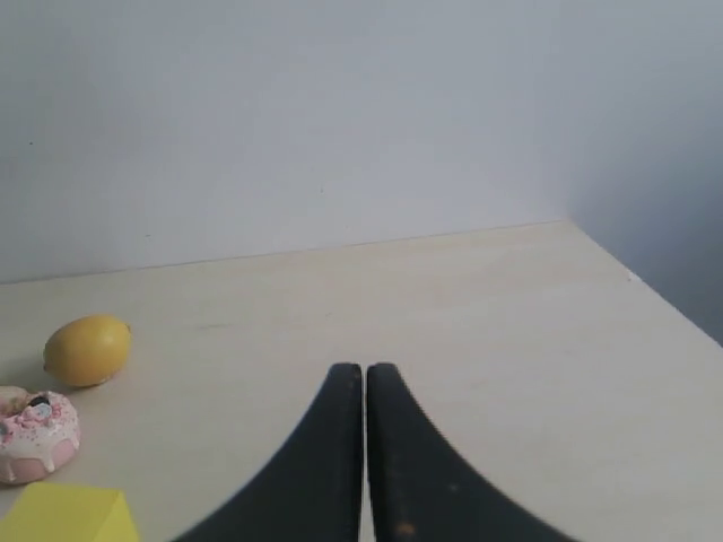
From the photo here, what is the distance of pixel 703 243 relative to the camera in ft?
2.679

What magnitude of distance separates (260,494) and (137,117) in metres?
0.585

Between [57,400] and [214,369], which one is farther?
[214,369]

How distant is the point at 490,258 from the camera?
2.202 ft

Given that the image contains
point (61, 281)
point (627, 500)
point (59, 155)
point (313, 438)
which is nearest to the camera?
point (313, 438)

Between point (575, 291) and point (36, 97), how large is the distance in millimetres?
590

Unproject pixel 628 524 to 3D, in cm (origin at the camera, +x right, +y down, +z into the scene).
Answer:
(17.5, 17.9, 36.5)

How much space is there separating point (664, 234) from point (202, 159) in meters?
0.635

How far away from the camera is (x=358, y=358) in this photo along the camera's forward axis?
20.39 inches

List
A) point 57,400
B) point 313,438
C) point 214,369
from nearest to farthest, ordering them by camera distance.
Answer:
point 313,438
point 57,400
point 214,369

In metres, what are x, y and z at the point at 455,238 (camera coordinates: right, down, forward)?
(0.124, -0.013, 0.717)

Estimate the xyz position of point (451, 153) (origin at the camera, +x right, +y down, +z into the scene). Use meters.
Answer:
(0.110, -0.115, 0.670)

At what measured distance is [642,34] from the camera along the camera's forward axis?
0.635 metres

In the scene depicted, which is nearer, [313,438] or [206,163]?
[313,438]

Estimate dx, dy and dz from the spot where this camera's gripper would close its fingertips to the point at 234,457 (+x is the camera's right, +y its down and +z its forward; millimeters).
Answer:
(-96, 124, 303)

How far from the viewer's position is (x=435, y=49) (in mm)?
602

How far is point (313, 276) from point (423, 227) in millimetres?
164

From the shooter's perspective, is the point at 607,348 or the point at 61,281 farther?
the point at 61,281

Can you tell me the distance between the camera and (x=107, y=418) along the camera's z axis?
1.514 ft

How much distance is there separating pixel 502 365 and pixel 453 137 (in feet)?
0.932

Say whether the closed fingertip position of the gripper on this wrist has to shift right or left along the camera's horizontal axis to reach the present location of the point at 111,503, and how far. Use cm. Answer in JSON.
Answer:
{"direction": "left", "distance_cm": 14.5}

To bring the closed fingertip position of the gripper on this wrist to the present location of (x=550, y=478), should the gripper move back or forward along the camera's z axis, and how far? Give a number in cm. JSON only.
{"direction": "forward", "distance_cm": 27.8}

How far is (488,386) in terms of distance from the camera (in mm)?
480

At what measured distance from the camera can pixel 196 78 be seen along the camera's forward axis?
57.5 cm

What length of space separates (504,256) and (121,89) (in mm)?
462

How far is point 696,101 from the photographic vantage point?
2.271 feet

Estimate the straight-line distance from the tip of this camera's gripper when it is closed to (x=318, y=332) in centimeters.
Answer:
43.8
